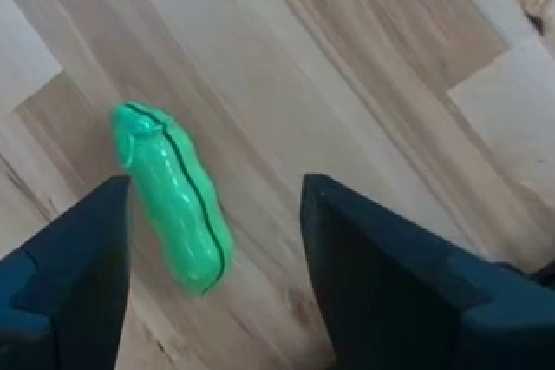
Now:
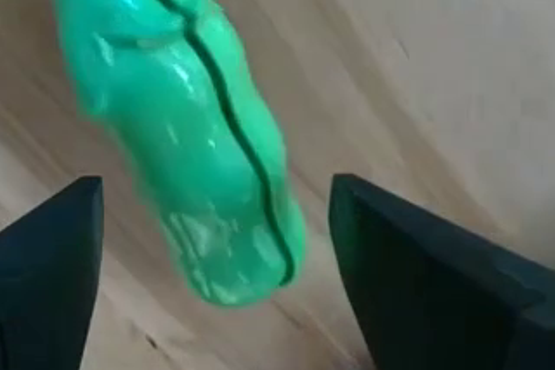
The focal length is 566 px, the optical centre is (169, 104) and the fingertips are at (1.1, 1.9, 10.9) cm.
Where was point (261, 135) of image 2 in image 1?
[200, 182]
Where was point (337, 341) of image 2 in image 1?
[276, 347]
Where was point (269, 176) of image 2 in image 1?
[205, 201]
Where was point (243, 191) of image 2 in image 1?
[194, 210]
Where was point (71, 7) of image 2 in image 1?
[119, 126]
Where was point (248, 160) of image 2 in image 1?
[195, 194]
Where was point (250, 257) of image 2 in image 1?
[200, 252]
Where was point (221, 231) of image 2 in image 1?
[185, 236]
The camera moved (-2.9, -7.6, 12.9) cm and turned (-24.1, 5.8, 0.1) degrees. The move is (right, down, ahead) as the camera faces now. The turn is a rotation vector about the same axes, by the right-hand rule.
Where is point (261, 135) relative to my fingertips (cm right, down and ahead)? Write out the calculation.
In image 1: (200, 182)
Lens distortion: small
Without the rotation = (200, 182) rotated by (24.1, -5.8, -0.1) degrees = (142, -61)
Disparity in y = -61 - 135 = -196 px
Pixels from centre = -61 - 104 = -165 px
Depth = (focal length * move down - pixels from centre * move ahead) / disparity = (566 * (-7.6) - (-165) * 12.9) / (-196) = (-4301.6 - (-2128.5)) / (-196) = -2173.1 / (-196) = 11.1 cm
Right of the camera = (x - centre x) * depth / focal length = (261 - 169) * 11.1 / 566 = 1.8 cm
Down from the camera = (y - centre y) * depth / focal length = (135 - 104) * 11.1 / 566 = 0.6 cm
From the fingertips = (right, down, depth) - fingertips = (1.8, 0.6, 11.1) - (1.1, 1.9, 10.9) = (0.7, -1.3, 0.2) cm
Would closing now pinch that exact spot? maybe
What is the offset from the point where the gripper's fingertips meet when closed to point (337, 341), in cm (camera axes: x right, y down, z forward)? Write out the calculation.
In image 1: (276, 347)
Lens distortion: small
Without the rotation = (276, 347) rotated by (24.1, -5.8, -0.1) degrees = (211, 94)
Disparity in y = 94 - 341 = -247 px
Pixels from centre = 94 - 104 = -10 px
Depth = (focal length * move down - pixels from centre * move ahead) / disparity = (566 * (-7.6) - (-10) * 12.9) / (-247) = (-4301.6 - (-129)) / (-247) = -4172.6 / (-247) = 16.9 cm
Right of the camera = (x - centre x) * depth / focal length = (337 - 169) * 16.9 / 566 = 5.0 cm
Down from the camera = (y - centre y) * depth / focal length = (341 - 104) * 16.9 / 566 = 7.1 cm
From the fingertips = (right, down, depth) - fingertips = (5.0, 7.1, 16.9) - (1.1, 1.9, 10.9) = (3.9, 5.2, 6.0) cm
Would closing now pinch that exact spot? no
